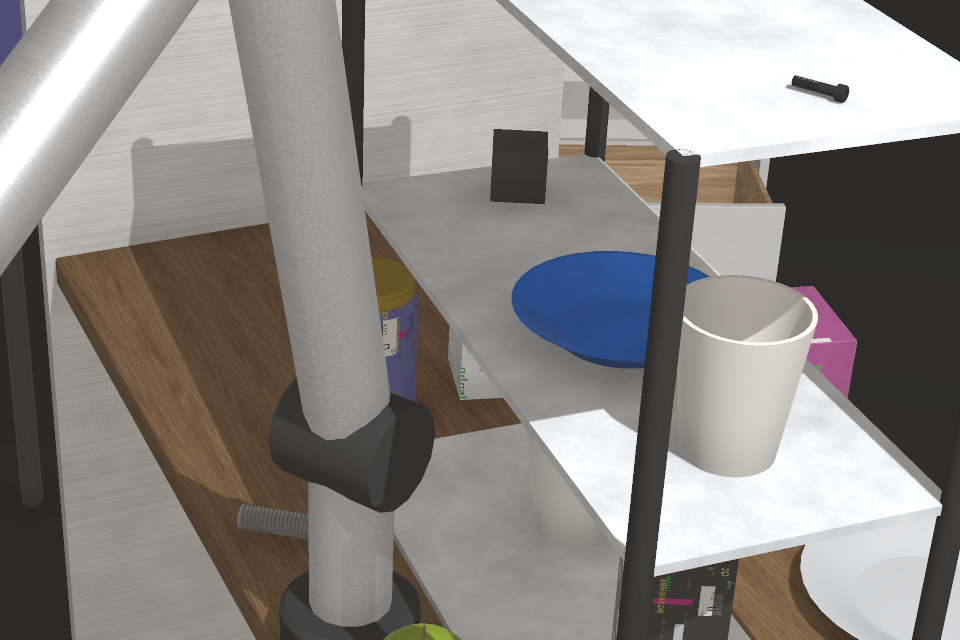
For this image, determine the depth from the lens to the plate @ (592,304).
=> ~1.26 metres
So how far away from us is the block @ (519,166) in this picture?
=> ~1.39 metres
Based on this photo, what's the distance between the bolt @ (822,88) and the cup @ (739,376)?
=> ~0.18 metres
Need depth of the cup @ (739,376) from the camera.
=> ~1.05 metres
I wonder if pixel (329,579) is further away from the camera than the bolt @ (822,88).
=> yes
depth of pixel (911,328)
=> ~3.06 metres
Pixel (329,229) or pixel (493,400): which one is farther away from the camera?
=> pixel (493,400)
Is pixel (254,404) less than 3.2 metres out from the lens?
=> yes
